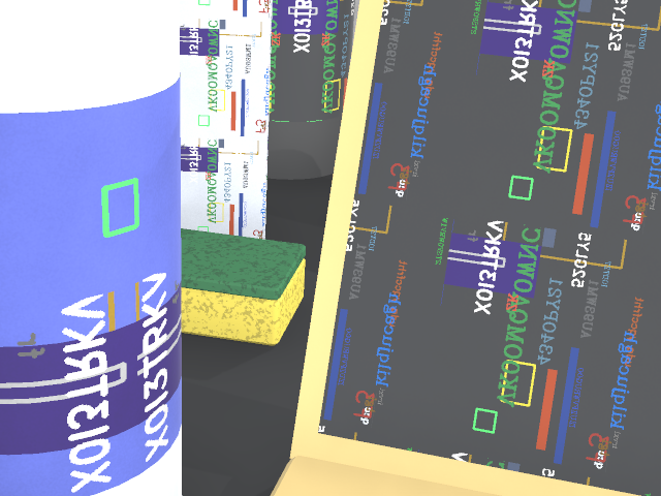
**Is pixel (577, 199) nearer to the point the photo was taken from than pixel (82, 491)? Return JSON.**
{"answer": false}

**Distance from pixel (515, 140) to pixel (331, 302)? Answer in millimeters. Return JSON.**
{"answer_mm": 87}

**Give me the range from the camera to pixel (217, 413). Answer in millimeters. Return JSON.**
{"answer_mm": 410}

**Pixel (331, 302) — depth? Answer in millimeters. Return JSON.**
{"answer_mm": 364}

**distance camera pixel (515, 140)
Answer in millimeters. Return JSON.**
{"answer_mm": 351}

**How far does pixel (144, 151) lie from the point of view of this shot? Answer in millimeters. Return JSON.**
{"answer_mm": 269}

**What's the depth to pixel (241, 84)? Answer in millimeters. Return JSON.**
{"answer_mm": 510}

